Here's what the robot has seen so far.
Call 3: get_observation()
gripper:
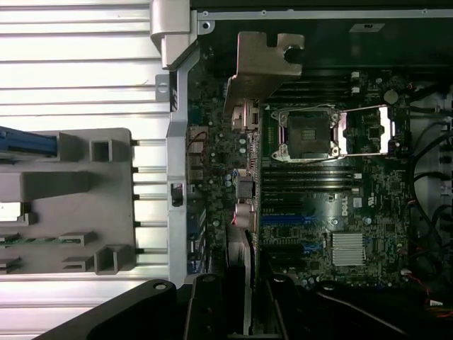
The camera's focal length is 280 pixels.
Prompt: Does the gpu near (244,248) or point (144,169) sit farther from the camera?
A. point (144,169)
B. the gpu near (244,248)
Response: A. point (144,169)

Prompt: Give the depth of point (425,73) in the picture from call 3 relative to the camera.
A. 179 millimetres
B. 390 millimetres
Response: B. 390 millimetres

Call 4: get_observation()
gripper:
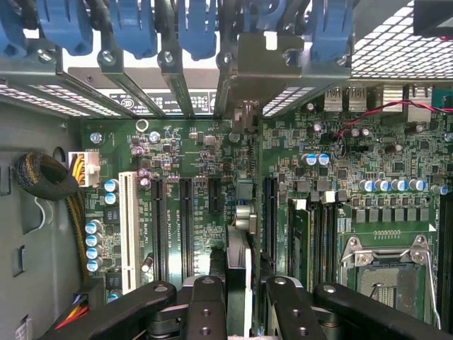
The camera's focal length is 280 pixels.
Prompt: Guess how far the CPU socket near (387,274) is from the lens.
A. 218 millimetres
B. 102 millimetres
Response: A. 218 millimetres

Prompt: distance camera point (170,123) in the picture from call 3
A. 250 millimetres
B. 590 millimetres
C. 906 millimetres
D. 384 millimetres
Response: A. 250 millimetres

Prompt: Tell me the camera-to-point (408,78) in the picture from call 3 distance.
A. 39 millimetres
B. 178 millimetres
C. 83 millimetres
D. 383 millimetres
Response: D. 383 millimetres

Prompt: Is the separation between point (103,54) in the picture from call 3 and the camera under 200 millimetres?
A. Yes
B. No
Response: B. No

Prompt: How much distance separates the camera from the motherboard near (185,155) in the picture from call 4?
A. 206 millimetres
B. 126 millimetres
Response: A. 206 millimetres

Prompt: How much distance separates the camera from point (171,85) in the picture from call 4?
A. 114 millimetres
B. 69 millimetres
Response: A. 114 millimetres

